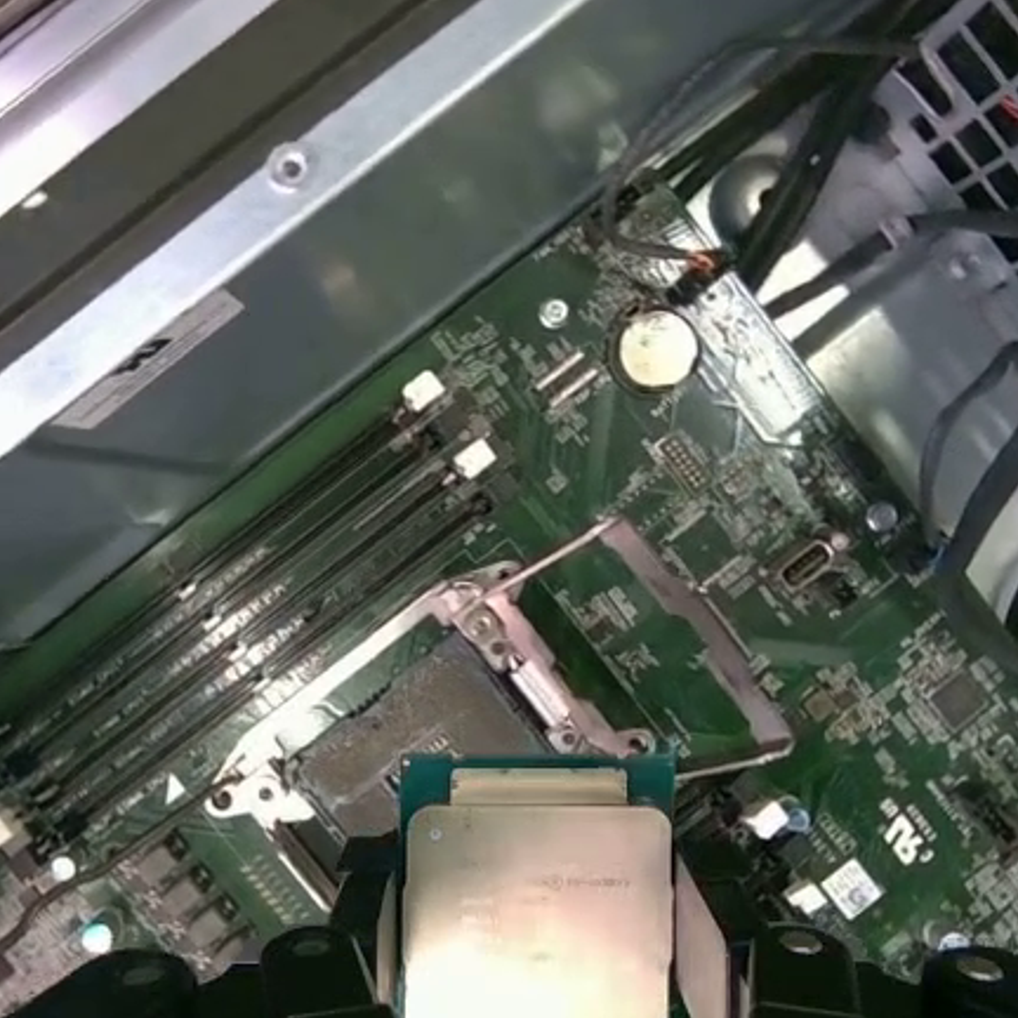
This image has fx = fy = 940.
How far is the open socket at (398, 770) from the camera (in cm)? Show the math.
Actual size ~ 5.8 cm
Endpoints: (330, 825), (504, 688)
Size in pixels = sqrt((504 - 330)**2 + (825 - 688)**2) = 221 px
Distance from the camera = focal length * actual size / size in pixels = 940 * 5.8 / 221 = 24.7 cm
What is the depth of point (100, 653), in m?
0.242
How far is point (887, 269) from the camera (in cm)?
26.0
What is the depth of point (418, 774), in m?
0.145
